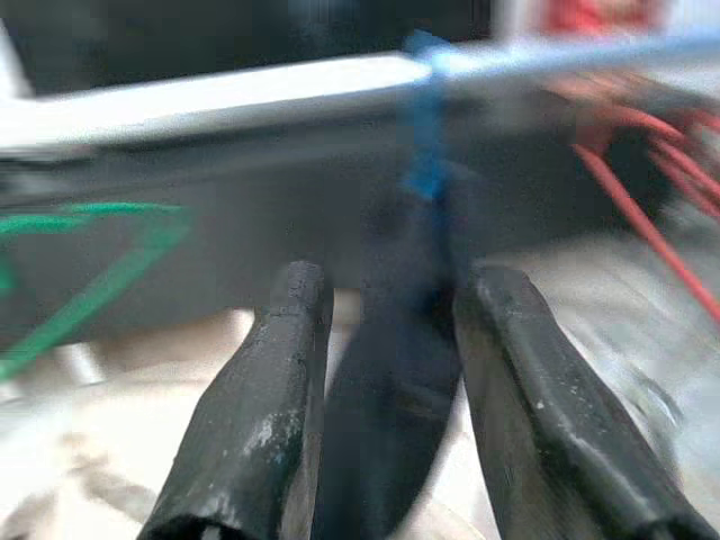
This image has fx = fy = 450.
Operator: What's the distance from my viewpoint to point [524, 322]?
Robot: 7.3 cm
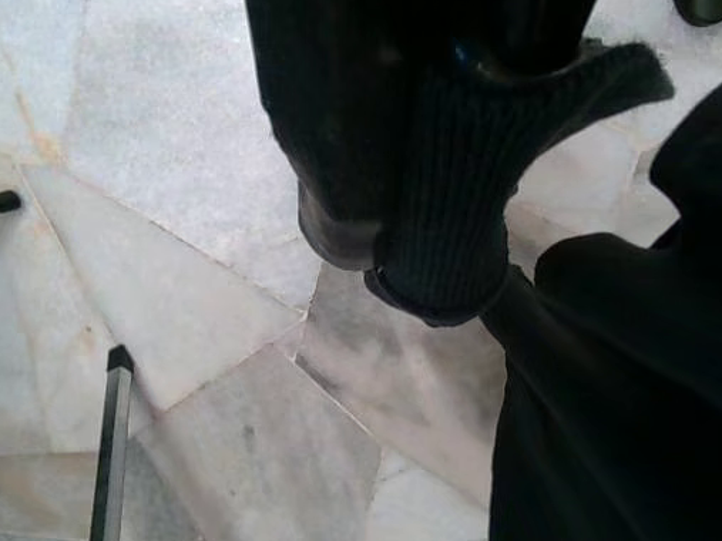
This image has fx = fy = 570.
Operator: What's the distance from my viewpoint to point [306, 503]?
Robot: 73.2 cm
